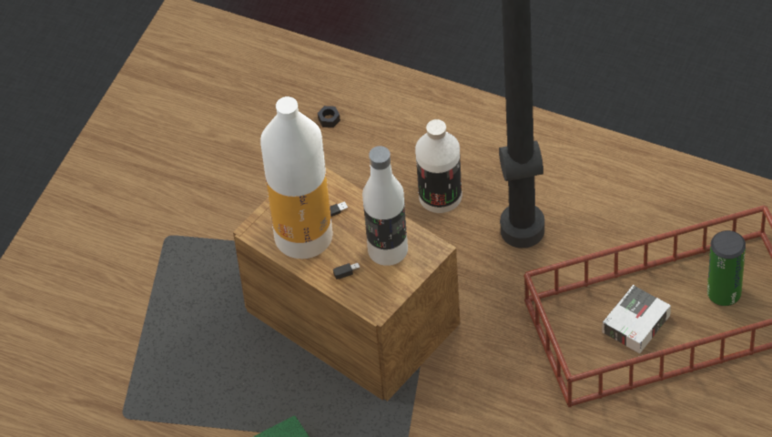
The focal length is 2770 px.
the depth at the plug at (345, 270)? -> Estimated at 410 centimeters.
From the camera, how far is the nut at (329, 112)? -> It's 454 centimeters away.
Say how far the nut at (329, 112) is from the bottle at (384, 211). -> Roughly 57 centimeters.
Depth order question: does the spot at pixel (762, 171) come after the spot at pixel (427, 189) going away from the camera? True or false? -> True.
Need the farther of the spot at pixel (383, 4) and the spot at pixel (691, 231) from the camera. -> Probably the spot at pixel (383, 4).
